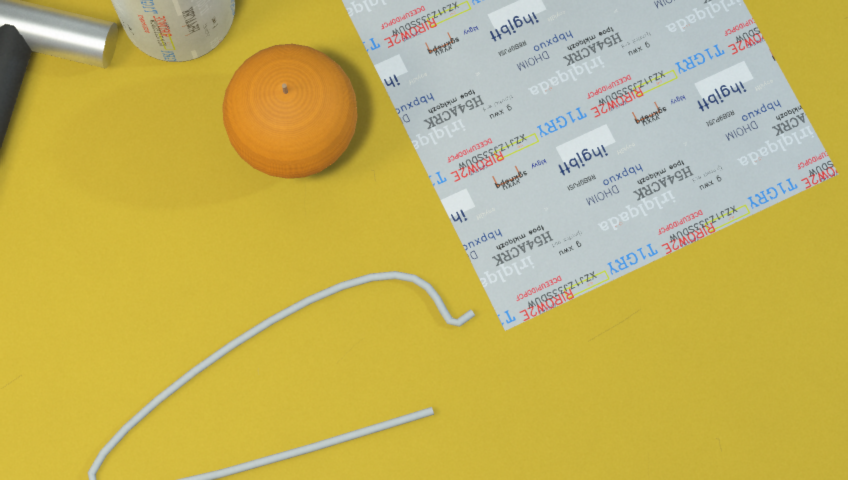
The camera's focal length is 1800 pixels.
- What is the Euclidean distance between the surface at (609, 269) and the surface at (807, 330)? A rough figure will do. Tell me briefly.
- A string stretched from the surface at (609, 269) to the surface at (807, 330) would measure 11 cm.
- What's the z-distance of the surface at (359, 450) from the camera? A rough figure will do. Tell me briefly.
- The surface at (359, 450) appears at a camera distance of 98 cm.
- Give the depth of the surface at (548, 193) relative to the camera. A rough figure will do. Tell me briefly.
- From the lens, the surface at (548, 193) is about 101 cm away.
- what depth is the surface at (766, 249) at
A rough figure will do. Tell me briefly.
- In this image, the depth of the surface at (766, 249) is roughly 101 cm.
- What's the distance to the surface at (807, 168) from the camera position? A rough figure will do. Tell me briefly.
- The z-distance from the camera to the surface at (807, 168) is 102 cm.
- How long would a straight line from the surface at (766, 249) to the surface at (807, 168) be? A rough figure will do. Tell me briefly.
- A string stretched from the surface at (766, 249) to the surface at (807, 168) would measure 5 cm.
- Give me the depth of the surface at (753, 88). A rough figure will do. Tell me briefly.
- From where the picture was taken, the surface at (753, 88) is about 103 cm away.
